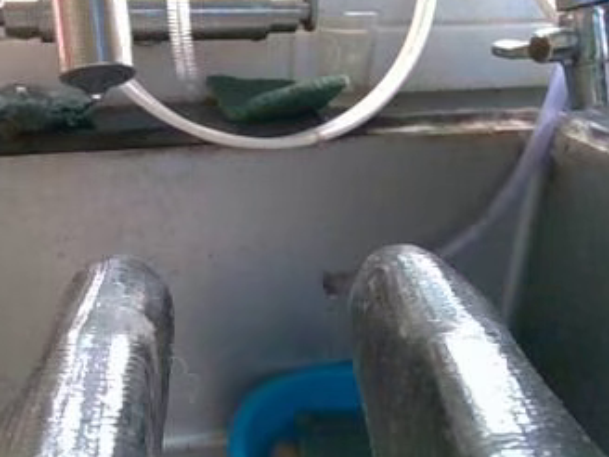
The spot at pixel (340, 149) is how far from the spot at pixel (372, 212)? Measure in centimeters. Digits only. 4.8
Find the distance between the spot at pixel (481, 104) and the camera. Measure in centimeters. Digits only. 50.1
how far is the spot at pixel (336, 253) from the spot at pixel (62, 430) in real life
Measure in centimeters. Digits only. 41.9
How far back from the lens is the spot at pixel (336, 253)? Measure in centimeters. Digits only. 47.7
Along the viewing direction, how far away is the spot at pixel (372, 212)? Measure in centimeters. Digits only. 47.5
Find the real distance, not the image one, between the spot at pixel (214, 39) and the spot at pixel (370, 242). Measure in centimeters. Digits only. 15.9
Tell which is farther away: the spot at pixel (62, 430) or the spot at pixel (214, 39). spot at pixel (214, 39)
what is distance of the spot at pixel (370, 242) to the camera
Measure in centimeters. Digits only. 48.1
